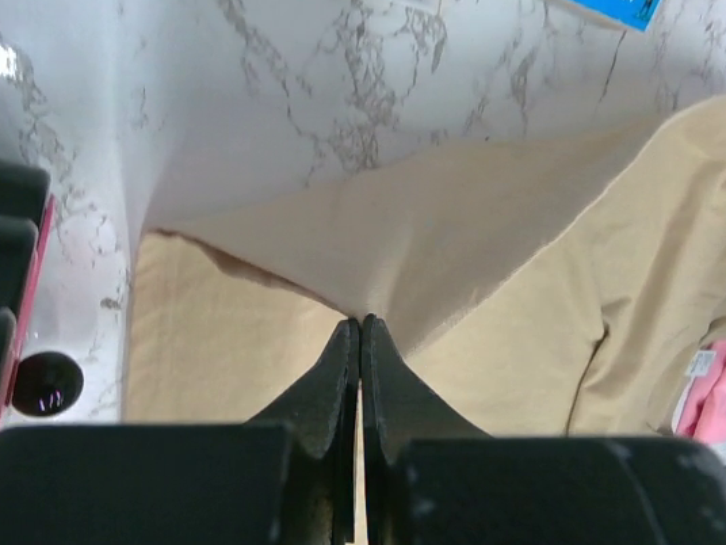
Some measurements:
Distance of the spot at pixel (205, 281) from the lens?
292 mm
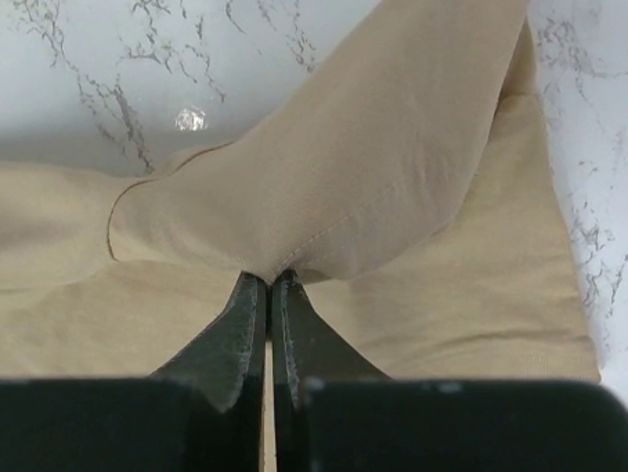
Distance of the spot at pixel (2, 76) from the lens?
265 mm
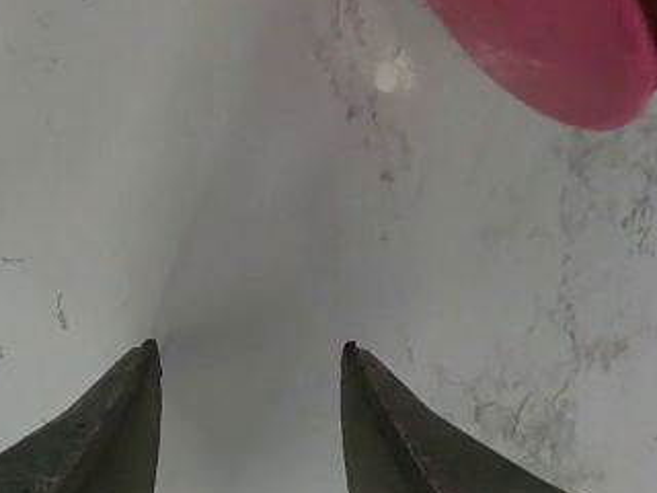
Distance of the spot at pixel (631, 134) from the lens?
176 mm
